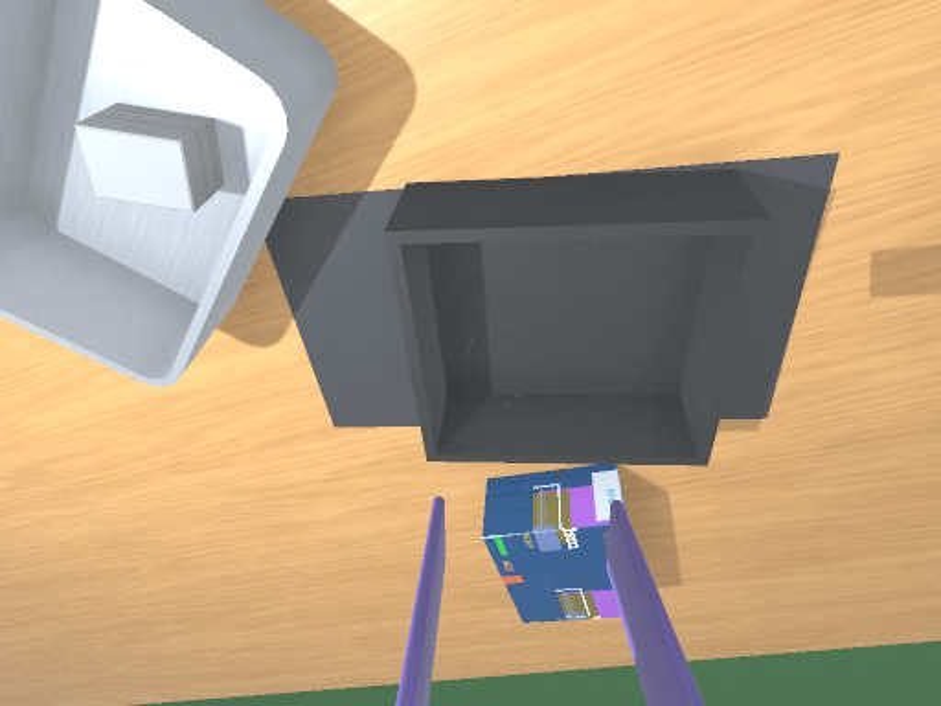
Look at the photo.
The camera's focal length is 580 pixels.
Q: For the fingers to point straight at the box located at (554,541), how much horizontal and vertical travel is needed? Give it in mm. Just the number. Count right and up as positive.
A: [46, -201]
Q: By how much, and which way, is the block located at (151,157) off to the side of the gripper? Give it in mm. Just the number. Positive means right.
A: -200
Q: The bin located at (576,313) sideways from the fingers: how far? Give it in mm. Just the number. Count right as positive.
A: 52
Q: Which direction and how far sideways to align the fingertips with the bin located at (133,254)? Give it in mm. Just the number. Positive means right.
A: -268
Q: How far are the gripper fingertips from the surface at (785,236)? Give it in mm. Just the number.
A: 310
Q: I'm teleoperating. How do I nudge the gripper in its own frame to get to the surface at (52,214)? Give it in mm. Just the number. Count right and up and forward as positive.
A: [-316, 67, 270]
